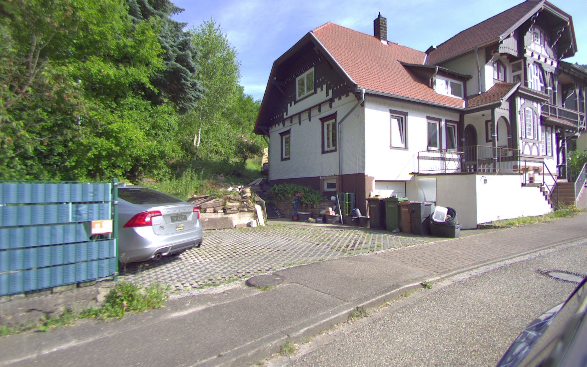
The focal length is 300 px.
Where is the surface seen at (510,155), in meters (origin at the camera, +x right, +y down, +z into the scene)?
(10.16, -1.09, 13.98)

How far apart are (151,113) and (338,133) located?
7961mm

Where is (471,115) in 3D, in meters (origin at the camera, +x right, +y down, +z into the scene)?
(8.94, -3.06, 14.90)

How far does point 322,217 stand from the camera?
11.7 m

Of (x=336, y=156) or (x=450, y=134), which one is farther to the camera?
(x=450, y=134)

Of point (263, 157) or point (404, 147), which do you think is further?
point (263, 157)

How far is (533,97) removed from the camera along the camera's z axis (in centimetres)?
1456

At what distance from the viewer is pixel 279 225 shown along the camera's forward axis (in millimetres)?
10373

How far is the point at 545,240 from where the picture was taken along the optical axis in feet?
24.1

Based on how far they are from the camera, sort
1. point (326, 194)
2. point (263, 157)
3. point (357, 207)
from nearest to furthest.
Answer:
point (357, 207) < point (326, 194) < point (263, 157)

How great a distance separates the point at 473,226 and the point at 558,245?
390 centimetres

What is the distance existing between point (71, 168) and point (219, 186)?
490cm

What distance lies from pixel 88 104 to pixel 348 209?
9651 millimetres

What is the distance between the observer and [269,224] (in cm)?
1107

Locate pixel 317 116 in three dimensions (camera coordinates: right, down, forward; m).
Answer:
(1.32, -2.87, 14.36)

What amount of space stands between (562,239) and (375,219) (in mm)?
4641

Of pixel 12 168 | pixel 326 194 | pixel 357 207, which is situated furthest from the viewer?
pixel 326 194

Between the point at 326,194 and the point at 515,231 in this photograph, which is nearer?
the point at 515,231

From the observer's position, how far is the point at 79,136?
9.02 m

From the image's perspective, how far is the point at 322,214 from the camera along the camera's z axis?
39.1 ft

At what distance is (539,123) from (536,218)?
643 cm

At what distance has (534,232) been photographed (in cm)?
846

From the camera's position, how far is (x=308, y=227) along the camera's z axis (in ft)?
32.9
